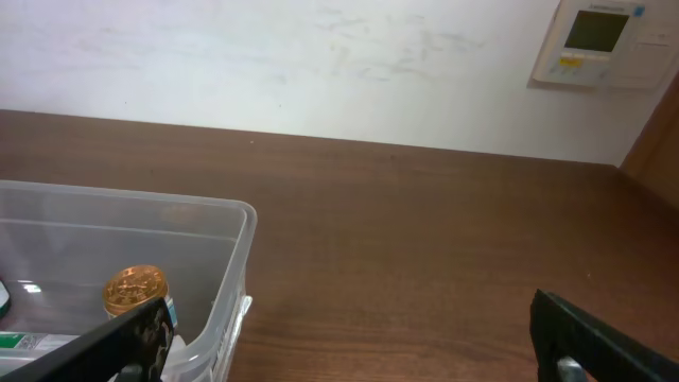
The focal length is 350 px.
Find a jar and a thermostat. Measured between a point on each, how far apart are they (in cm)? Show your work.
Jar: pixel (138, 284), depth ≈ 23.8 cm
Thermostat: pixel (595, 24), depth ≈ 51.2 cm
Offset in the image plane ≈ 61.4 cm
Depth offset = 51.2 − 23.8 = 27.4 cm
Straight-line distance = √(offset in the image plane² + depth offset²) = √(61.4² + 27.4²) = 67.2 cm
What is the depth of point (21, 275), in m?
0.293
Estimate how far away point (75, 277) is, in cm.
29.4
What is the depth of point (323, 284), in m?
0.331
